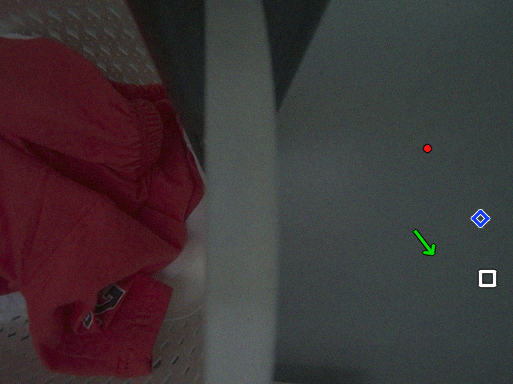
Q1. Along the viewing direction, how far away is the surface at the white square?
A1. 21.1 cm

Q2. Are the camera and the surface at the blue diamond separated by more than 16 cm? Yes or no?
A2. Yes

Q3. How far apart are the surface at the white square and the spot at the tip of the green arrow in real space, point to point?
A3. 4.6 cm

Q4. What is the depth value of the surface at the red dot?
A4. 20.4 cm

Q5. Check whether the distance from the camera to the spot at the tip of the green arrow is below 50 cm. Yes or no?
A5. Yes

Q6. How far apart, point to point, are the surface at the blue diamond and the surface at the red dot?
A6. 6.6 cm

